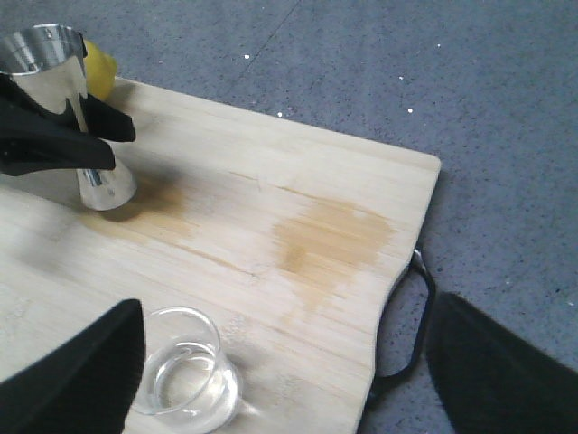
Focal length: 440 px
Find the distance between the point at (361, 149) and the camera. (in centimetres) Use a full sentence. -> In this image, the depth of the point at (361, 149) is roughly 35.5 centimetres.
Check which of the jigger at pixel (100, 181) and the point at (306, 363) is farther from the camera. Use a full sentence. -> As for the jigger at pixel (100, 181) and the point at (306, 363), the farther away is the jigger at pixel (100, 181).
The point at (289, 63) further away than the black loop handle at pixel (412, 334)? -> Yes.
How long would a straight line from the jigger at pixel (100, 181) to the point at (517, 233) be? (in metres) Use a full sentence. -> A straight line from the jigger at pixel (100, 181) to the point at (517, 233) would be 0.294 metres long.
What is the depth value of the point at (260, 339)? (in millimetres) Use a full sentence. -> From the viewpoint of this photo, the point at (260, 339) is 264 millimetres away.
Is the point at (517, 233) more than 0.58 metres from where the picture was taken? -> No.
